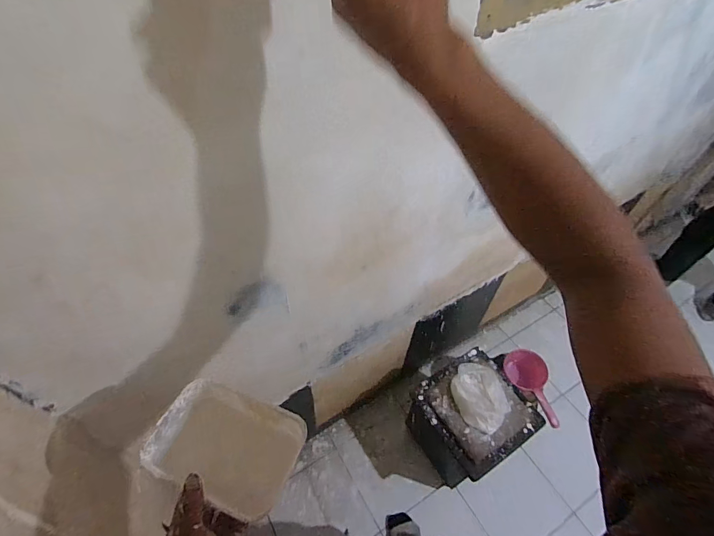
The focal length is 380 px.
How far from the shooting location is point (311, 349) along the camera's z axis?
90.3 cm

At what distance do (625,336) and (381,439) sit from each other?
4.179 feet

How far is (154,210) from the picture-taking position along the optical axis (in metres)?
0.452

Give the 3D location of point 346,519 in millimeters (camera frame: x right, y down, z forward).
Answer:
(-34, 812, 1241)

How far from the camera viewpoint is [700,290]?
1.936m

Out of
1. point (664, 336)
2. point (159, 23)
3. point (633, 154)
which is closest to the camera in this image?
point (664, 336)

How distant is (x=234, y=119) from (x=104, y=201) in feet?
0.545

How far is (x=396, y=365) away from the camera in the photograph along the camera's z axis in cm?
137.4

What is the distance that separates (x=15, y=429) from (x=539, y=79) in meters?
0.969

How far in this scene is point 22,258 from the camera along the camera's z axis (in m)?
0.411

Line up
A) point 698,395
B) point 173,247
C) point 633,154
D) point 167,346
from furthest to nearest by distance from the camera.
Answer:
point 633,154, point 167,346, point 173,247, point 698,395

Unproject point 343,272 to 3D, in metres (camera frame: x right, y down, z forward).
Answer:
(-0.028, 0.009, 0.768)

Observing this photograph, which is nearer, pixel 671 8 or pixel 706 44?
pixel 671 8

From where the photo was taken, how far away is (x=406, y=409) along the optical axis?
144.0 cm

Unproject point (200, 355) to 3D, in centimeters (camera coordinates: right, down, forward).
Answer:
(-28.9, 16.0, 70.8)

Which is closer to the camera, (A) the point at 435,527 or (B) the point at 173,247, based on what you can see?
(B) the point at 173,247

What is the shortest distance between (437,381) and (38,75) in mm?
1106

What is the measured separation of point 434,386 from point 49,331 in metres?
0.955

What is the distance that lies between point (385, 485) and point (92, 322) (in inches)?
44.08

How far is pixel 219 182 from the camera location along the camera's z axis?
466mm

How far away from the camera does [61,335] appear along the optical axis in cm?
50.8

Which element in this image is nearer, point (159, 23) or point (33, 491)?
point (159, 23)

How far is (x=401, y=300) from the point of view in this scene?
3.314 ft
